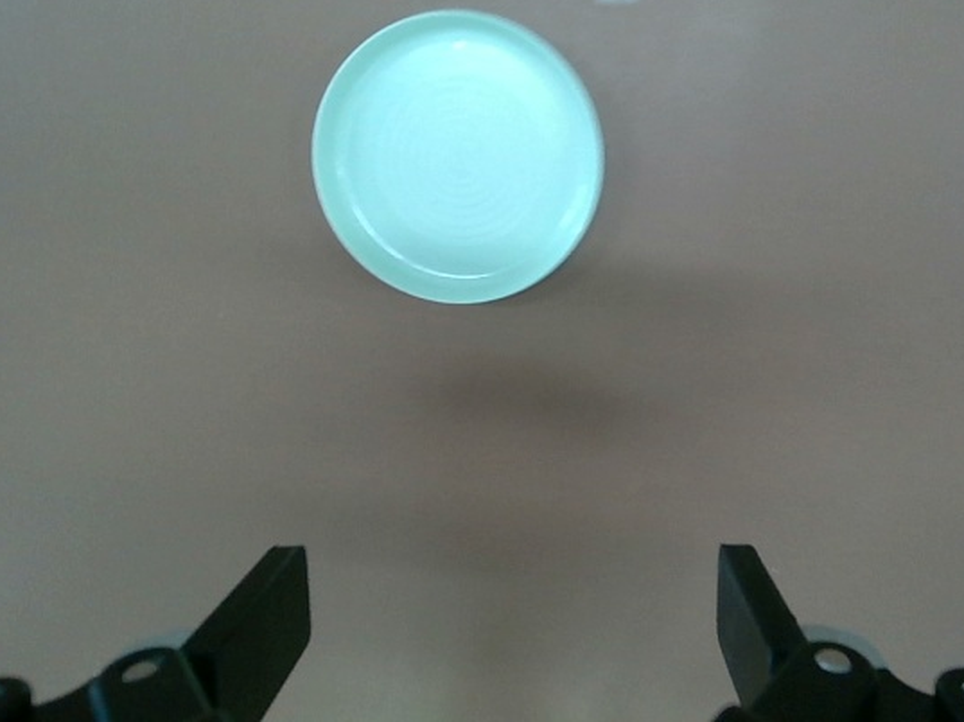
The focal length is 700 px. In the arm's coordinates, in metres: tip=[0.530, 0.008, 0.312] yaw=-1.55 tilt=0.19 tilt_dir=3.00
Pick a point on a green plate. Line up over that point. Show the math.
Green plate: pixel (458, 151)
Where the gripper would land: (556, 265)
Error right in the picture ≈ -0.062 m
Error up in the picture ≈ 0.074 m
Picture right, in the arm's axes = (cos(yaw), sin(yaw)) = (cos(-1.55), sin(-1.55)) = (0.021, -1.000)
Picture up, in the arm's axes = (-sin(yaw), cos(yaw)) = (1.000, 0.021)
Move = error right × picture right + error up × picture up = -0.062 × (0.021, -1.000) + 0.074 × (1.000, 0.021) = (0.073, 0.064) m
Goal = tip + move = (0.530, 0.008) + (0.073, 0.064) = (0.603, 0.072) m
Length of the move = √(0.073² + 0.064²) = 0.097 m
Already lined up (within 0.02 m)? 0.097 ≥ 0.02, so no
